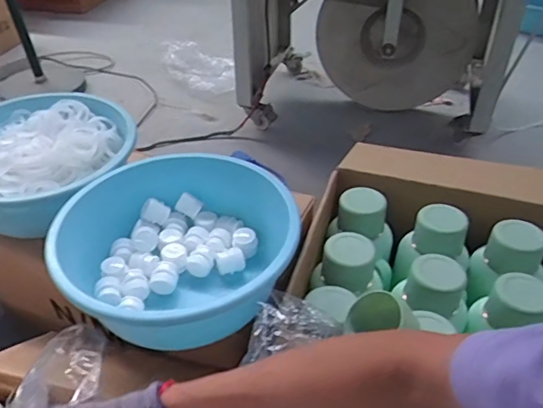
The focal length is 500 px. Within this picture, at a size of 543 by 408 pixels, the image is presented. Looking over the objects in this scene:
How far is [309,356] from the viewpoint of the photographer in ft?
1.269

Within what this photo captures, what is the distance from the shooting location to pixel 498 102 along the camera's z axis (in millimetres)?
1656

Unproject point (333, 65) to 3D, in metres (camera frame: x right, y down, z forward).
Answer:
(0.200, -0.447, 1.613)

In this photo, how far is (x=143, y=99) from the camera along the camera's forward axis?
1.821 metres

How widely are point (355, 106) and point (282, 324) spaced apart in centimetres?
131.3

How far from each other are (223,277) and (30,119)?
522 millimetres

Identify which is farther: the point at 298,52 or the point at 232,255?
the point at 298,52

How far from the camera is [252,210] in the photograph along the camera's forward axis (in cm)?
87.5

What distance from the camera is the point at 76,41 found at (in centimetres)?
208.8

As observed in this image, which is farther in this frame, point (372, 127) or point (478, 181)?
point (372, 127)

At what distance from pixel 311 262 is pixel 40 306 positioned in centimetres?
51.8

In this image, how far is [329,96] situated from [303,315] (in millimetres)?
1372

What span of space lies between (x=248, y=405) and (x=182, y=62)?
1.838 meters

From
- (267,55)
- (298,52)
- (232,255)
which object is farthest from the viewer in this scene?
(298,52)

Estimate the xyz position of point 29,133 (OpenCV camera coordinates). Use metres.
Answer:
(-0.466, -0.135, 0.938)

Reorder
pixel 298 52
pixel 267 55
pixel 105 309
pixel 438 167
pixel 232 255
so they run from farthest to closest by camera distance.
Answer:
pixel 298 52 → pixel 267 55 → pixel 438 167 → pixel 232 255 → pixel 105 309

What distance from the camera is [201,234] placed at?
2.784 feet

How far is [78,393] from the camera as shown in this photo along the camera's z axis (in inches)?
22.42

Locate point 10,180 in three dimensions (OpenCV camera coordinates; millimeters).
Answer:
(-457, -42, 850)

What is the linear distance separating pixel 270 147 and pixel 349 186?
0.715 m

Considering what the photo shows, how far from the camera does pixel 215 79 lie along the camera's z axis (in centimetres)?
196.3

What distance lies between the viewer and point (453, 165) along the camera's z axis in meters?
1.061

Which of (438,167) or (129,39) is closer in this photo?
(438,167)
